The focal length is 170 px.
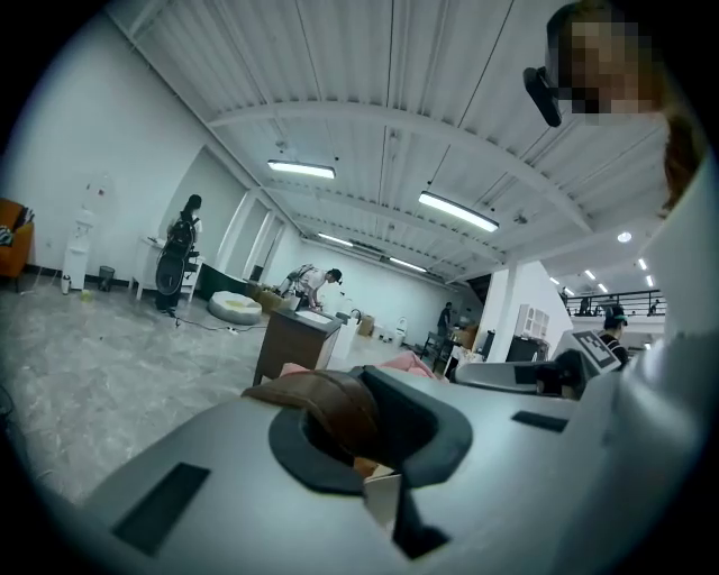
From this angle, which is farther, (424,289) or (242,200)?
(424,289)

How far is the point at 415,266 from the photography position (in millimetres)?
4459

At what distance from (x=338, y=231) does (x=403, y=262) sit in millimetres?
1983

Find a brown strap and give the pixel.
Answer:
(327,399)

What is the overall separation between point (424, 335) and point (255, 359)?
4117mm

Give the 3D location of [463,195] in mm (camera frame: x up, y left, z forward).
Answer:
(1284, -1474, 2014)

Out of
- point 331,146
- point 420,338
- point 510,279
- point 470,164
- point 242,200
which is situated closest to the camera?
point 470,164

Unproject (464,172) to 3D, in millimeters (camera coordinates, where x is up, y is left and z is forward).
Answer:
(1384, -1274, 1629)

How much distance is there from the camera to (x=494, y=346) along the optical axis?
2383mm

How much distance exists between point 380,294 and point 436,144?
12.298ft

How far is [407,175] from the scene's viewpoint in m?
2.088

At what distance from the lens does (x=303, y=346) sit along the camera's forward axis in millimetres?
1155

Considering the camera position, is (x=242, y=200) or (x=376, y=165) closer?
(x=376, y=165)

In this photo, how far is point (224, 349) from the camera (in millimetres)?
1506

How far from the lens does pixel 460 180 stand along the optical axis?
177.7 centimetres

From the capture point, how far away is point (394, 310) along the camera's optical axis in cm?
463.9

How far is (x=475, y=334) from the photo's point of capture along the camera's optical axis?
3.369 metres

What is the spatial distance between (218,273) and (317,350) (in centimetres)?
274.4
